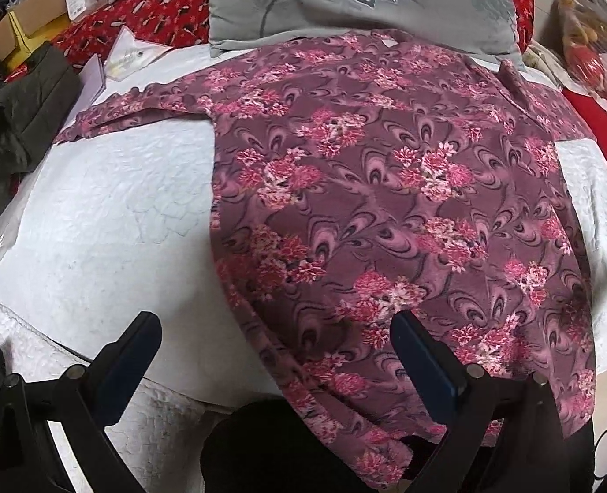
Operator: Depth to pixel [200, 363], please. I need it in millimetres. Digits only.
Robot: 186
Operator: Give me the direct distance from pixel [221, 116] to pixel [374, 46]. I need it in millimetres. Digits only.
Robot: 250
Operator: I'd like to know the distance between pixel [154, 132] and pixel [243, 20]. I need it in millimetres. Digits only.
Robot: 242
